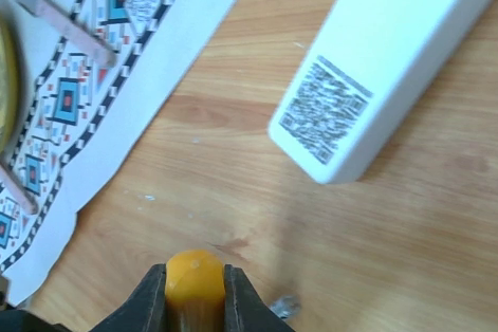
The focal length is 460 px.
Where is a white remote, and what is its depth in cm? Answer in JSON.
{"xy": [402, 17], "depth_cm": 13.0}
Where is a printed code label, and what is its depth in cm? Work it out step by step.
Pixel: (331, 99)
Edges: (300, 142), (346, 75)
Apparent size = √((346 − 300)² + (142 − 75)²) = 81 px
Real size ≈ 2.6 cm
Depth = focal length × real size / apparent size = 460 × 2.6 / 81 = 14.8 cm
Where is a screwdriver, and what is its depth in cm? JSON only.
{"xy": [194, 284], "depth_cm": 11.8}
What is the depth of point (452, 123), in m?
0.142
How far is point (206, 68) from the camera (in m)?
0.225
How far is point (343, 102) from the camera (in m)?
0.147
